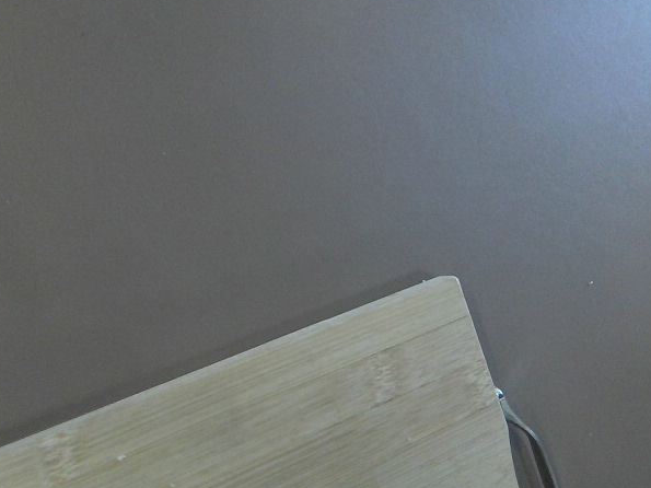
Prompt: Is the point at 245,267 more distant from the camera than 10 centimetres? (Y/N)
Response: Y

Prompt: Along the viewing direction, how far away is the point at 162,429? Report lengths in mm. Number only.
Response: 208

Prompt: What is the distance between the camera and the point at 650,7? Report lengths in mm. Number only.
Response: 326

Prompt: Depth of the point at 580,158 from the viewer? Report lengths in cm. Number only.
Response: 29.9

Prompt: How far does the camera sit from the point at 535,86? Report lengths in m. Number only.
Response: 0.294

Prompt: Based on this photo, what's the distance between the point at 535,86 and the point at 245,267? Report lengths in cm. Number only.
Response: 19.5

